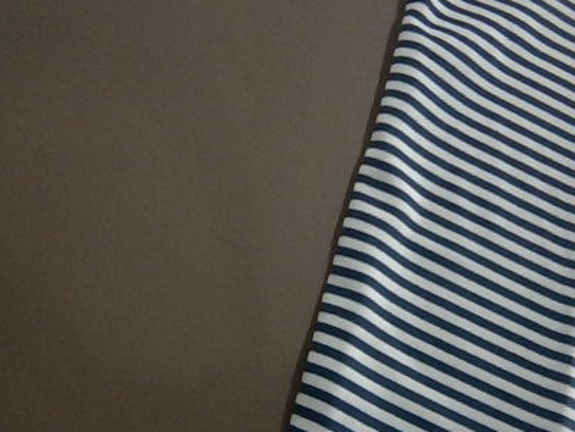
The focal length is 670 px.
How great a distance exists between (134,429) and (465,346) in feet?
0.345

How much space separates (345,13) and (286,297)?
0.099m

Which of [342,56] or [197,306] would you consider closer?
[197,306]

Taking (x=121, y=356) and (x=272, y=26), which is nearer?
(x=121, y=356)

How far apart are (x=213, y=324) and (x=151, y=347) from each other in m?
0.019

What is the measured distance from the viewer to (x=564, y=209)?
0.779 feet

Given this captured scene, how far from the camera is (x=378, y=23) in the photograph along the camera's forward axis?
23.1 cm

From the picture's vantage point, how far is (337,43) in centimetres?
22.6

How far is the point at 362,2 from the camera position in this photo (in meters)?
0.232

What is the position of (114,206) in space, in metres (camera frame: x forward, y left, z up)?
(0.198, 0.051, 0.003)

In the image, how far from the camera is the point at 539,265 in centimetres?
22.9

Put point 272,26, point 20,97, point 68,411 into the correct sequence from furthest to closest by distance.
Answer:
point 272,26 → point 20,97 → point 68,411

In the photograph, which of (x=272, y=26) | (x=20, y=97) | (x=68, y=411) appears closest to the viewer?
(x=68, y=411)

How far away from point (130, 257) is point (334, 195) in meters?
0.065

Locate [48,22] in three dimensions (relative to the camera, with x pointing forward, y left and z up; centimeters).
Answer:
(20.9, 7.3, 5.9)

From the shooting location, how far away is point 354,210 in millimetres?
209

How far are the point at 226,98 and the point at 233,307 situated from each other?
6.6cm

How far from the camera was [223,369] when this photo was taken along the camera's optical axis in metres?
0.191

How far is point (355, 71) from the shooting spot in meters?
0.224

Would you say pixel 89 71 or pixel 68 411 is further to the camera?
pixel 89 71

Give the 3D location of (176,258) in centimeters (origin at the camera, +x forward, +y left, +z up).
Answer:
(19.7, 3.3, -1.3)

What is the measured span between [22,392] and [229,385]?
0.184ft

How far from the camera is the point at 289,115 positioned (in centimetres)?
21.5
